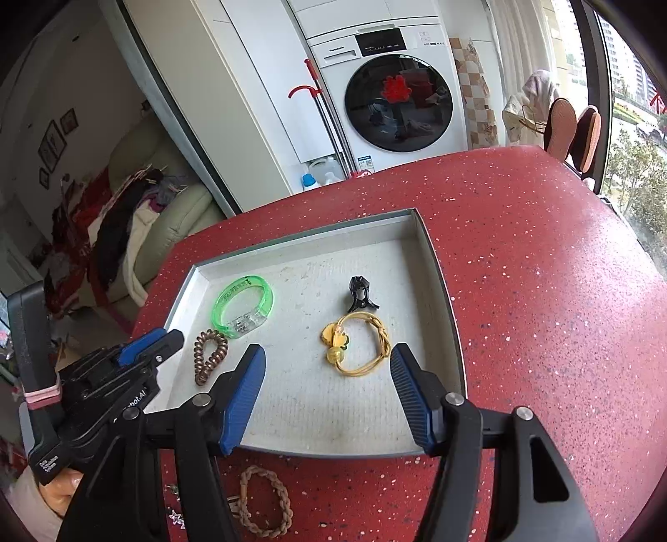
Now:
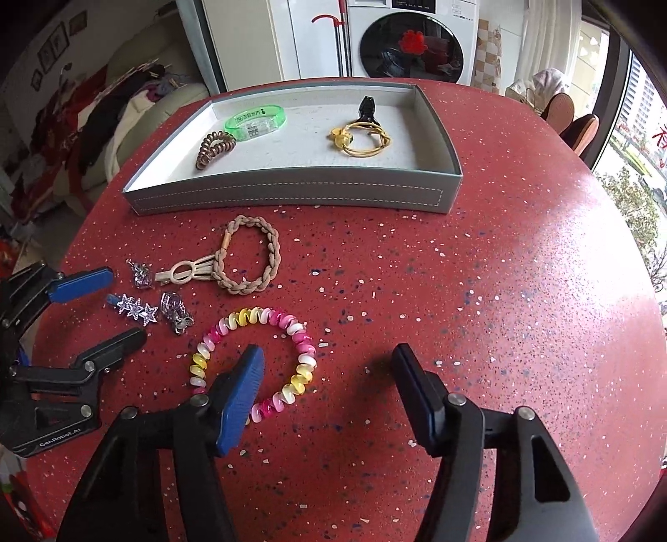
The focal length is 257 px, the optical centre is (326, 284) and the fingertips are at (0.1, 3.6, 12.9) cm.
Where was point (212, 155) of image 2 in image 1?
[209, 370]
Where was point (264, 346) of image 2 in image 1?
out of view
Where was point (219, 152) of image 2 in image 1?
[215, 365]
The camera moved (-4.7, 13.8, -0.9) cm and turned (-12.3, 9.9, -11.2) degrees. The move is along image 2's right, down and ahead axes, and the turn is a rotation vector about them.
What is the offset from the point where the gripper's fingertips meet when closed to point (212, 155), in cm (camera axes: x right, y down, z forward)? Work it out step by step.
Same point in image 1: (209, 370)
Lens distortion: too large to triangulate
Estimated depth ~ 21.0 cm
Right of the camera ~ -11.1 cm
Down from the camera ~ -12.6 cm
Offset = (right, down, depth) - fingertips = (-11.1, -12.6, 21.0) - (0.1, 3.6, 12.9) = (-11.2, -16.2, 8.1) cm
Would closing now pinch that exact spot? no
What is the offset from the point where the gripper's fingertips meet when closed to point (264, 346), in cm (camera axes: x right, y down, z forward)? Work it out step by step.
Same point in image 1: out of view, so can't triangulate
Estimated depth ~ 13.3 cm
Right of the camera = (x - centre x) * depth / focal length = (264 - 326) * 13.3 / 257 = -3.2 cm
Down from the camera = (y - centre y) * depth / focal length = (346 - 284) * 13.3 / 257 = 3.2 cm
Offset = (right, down, depth) - fingertips = (-3.2, 3.2, 13.3) - (0.1, 3.6, 12.9) = (-3.3, -0.4, 0.4) cm
Would closing now pinch that exact spot? maybe
